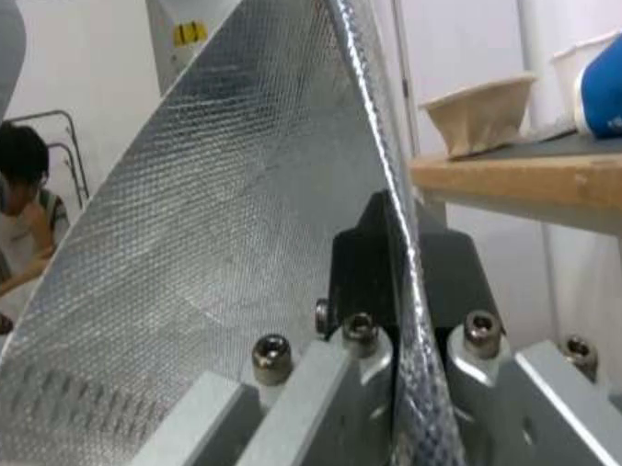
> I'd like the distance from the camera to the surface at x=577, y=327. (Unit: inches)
I'd estimate 51.8 inches.
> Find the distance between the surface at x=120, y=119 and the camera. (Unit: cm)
312.2 centimetres or so.
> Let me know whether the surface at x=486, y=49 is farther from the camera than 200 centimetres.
Nope
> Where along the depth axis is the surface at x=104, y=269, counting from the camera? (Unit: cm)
It's about 17.1 centimetres away.
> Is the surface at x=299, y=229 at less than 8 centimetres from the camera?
Nope
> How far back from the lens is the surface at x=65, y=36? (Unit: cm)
Close to 306.1 centimetres.
